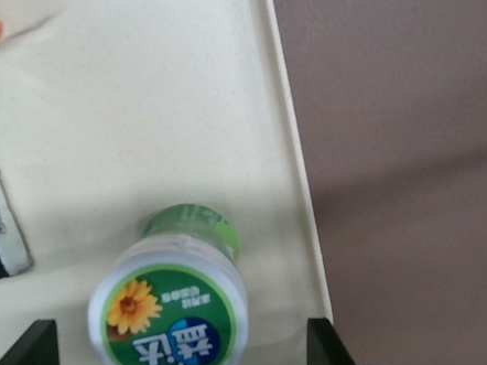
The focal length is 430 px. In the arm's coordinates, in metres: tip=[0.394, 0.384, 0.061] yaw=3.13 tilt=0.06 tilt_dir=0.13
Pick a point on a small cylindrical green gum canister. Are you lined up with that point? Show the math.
Small cylindrical green gum canister: at (168, 313)
Spot straight below the gripper: (186, 323)
Gap right in the image ≈ -0.004 m
Gap up in the image ≈ 0.011 m
Image right, in the arm's axes = (cos(yaw), sin(yaw)) = (cos(3.13), sin(3.13)) = (-1.000, 0.012)
Image up, in the arm's axes = (-sin(yaw), cos(yaw)) = (-0.012, -1.000)
Move = gap right * image right + gap up * image up = -0.004 * (-1.000, 0.012) + 0.011 * (-0.012, -1.000) = (0.004, -0.011) m
New position = tip + move = (0.394, 0.384) + (0.004, -0.011) = (0.398, 0.373) m
Length of the move = sqrt(0.004^2 + (-0.011)^2) = 0.012 m
Lined up (within 0.02 m)? 0.012 < 0.02, so yes
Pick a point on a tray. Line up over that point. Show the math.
Tray: at (145, 102)
Spot straight below the gripper: (186, 323)
Gap right in the image ≈ -0.026 m
Gap up in the image ≈ 0.083 m
Image right, in the arm's axes = (cos(yaw), sin(yaw)) = (cos(3.13), sin(3.13)) = (-1.000, 0.012)
Image up, in the arm's axes = (-sin(yaw), cos(yaw)) = (-0.012, -1.000)
Move = gap right * image right + gap up * image up = -0.026 * (-1.000, 0.012) + 0.083 * (-0.012, -1.000) = (0.025, -0.083) m
New position = tip + move = (0.394, 0.384) + (0.025, -0.083) = (0.419, 0.301) m
Length of the move = sqrt(0.025^2 + (-0.083)^2) = 0.087 m
Already lined up (within 0.02 m)? 0.087 >= 0.02, so no
